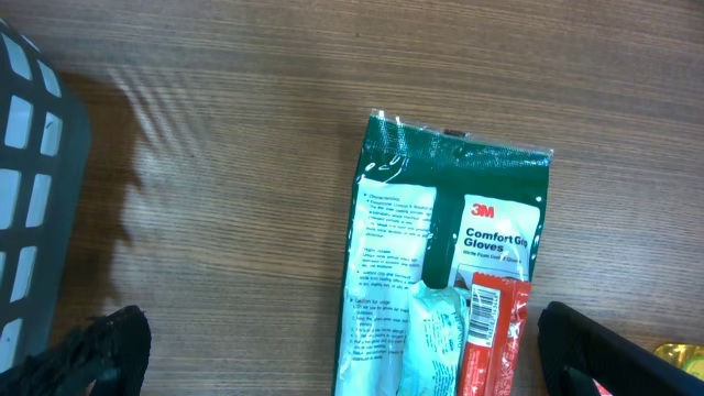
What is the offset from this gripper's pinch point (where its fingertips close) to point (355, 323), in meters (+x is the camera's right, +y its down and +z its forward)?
(0.002, 0.045, 0.128)

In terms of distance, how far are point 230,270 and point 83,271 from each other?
91 mm

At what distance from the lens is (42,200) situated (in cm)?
19.1

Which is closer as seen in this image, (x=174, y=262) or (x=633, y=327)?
(x=174, y=262)

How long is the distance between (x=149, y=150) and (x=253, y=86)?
3.16 inches

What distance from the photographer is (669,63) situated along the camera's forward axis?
0.921 ft

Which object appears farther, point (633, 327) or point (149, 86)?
point (633, 327)

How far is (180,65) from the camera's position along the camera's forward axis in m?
0.237

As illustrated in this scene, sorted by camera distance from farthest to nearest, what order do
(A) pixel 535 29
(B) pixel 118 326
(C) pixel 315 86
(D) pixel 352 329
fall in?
(A) pixel 535 29
(C) pixel 315 86
(D) pixel 352 329
(B) pixel 118 326

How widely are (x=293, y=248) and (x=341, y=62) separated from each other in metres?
0.133

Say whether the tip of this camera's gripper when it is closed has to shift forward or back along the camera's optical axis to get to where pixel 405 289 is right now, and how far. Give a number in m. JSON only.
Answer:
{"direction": "forward", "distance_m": 0.137}

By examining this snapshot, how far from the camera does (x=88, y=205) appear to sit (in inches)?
8.91

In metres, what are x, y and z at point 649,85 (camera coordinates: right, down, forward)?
(0.232, -0.089, 0.278)

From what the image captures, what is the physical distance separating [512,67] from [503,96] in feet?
0.077

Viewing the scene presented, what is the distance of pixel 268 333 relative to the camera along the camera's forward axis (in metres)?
0.236

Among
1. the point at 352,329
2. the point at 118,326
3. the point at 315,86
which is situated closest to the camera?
the point at 118,326

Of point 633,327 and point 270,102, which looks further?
point 633,327

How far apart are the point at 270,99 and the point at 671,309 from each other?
1.110 ft

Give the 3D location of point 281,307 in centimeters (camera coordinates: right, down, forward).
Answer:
(-4.8, 7.2, 23.7)

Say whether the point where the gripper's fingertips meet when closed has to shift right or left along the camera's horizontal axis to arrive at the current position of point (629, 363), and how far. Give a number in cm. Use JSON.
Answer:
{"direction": "right", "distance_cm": 4.8}

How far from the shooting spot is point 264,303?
0.236 meters

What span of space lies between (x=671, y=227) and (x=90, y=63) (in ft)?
1.427

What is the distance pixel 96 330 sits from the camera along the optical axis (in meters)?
0.074

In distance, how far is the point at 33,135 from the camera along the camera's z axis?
0.177 m

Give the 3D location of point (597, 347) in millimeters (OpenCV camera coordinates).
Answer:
(46, 28, 66)

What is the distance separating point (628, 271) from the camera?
26.8 cm

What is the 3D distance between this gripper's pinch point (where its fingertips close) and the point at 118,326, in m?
0.055
